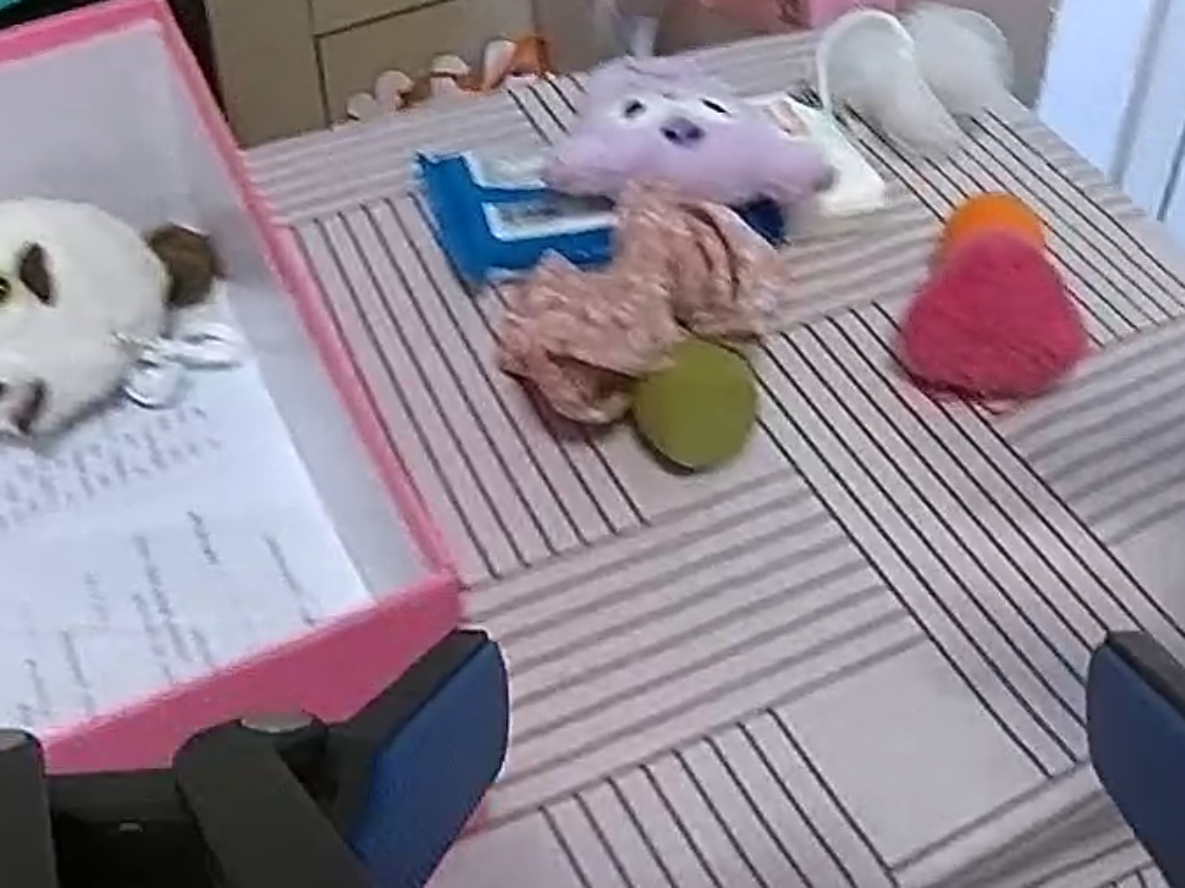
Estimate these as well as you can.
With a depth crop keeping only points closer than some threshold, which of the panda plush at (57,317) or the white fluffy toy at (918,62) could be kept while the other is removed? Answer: the panda plush
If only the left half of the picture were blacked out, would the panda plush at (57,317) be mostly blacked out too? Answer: yes
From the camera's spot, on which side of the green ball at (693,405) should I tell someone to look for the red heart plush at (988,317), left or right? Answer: right
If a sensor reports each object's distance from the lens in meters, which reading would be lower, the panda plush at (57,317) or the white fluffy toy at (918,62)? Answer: the panda plush
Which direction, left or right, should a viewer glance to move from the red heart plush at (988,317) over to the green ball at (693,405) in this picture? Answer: left
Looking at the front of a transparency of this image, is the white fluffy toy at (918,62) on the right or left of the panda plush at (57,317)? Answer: right
